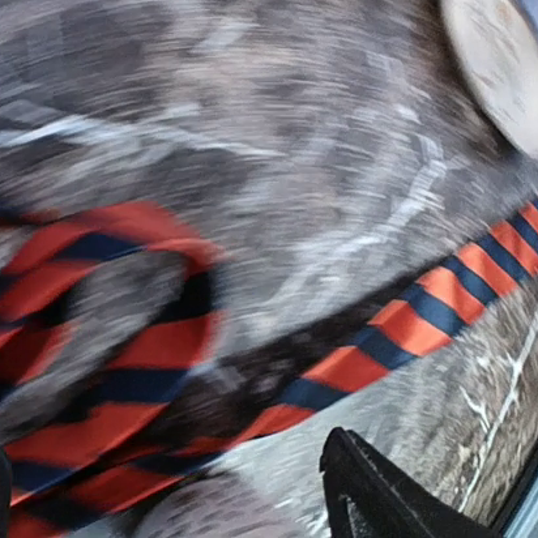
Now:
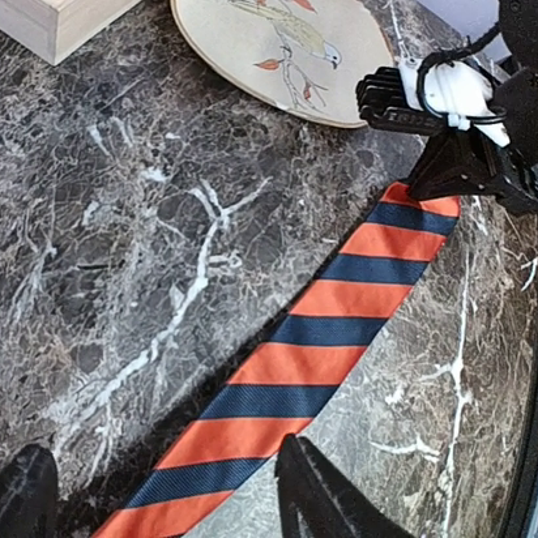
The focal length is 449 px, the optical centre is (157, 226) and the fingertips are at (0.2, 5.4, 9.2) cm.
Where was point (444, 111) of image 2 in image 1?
out of view
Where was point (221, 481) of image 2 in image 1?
[387, 360]
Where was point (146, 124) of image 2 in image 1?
[413, 76]
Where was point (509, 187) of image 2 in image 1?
out of view
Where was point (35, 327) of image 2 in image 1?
[315, 175]
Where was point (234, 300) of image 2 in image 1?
[430, 229]
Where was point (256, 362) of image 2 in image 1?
[435, 279]
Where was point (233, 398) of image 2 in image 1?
[414, 300]
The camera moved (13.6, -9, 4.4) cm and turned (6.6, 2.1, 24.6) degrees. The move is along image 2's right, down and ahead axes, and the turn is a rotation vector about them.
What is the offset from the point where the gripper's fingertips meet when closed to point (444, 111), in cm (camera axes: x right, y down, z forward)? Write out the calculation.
In image 1: out of view, so can't triangulate
Depth by eye ~ 21.2 cm
Right of the camera ~ 16.2 cm
Down from the camera ~ -6.5 cm
From the fingertips = (right, down, depth) - fingertips = (16.2, -6.5, 21.2) - (0.2, 5.4, 9.2) = (16.0, -11.9, 12.0) cm
Would the fingertips close on that exact spot? no
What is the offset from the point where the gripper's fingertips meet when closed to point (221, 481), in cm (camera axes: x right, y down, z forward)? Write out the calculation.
In image 1: (387, 360)
Lens distortion: too large to triangulate
Depth by eye ~ 21.0 cm
Right of the camera ~ 3.4 cm
Down from the camera ~ 13.5 cm
From the fingertips = (right, down, depth) - fingertips = (3.4, 13.5, 21.0) - (0.2, 5.4, 9.2) = (3.2, 8.1, 11.8) cm
Would the fingertips close on that exact spot? no
